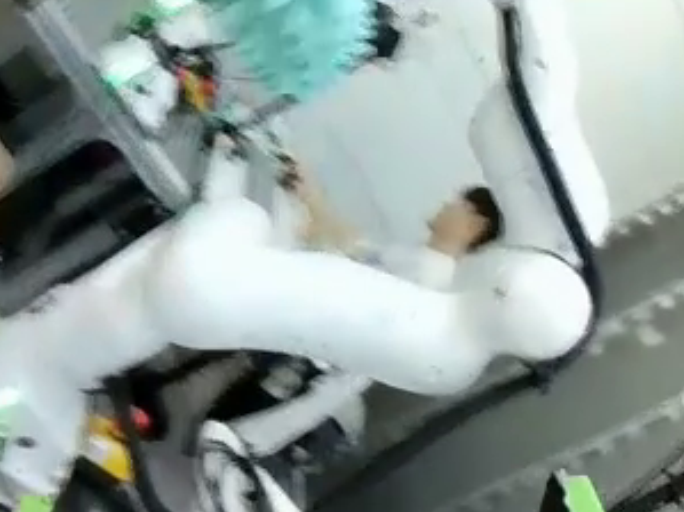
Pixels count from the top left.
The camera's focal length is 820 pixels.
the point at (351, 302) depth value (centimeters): 79.3
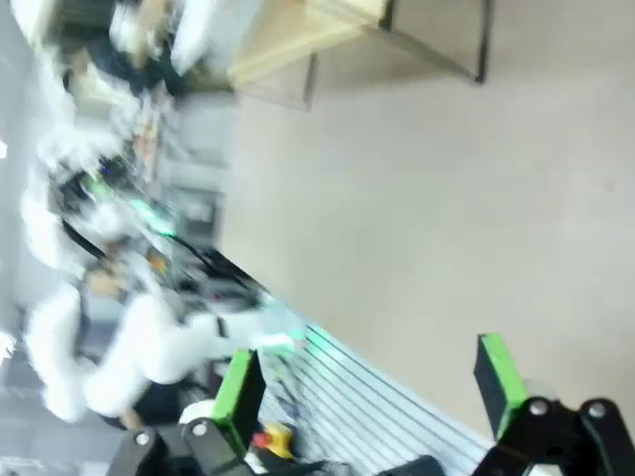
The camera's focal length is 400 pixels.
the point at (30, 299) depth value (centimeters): 473.3
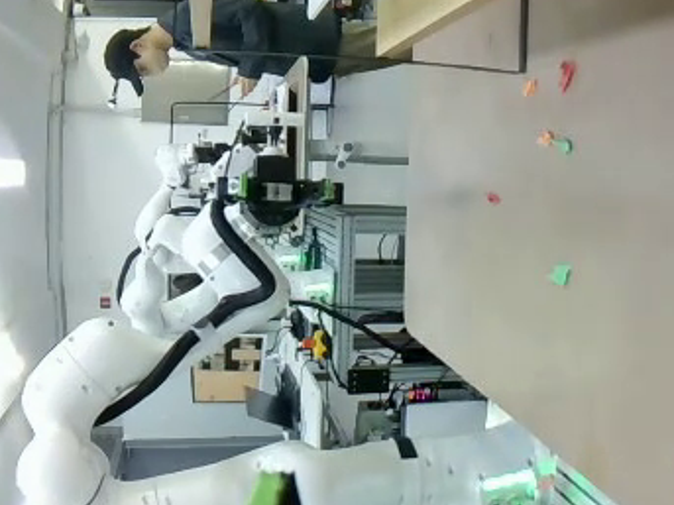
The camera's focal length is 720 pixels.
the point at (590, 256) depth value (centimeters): 58.5
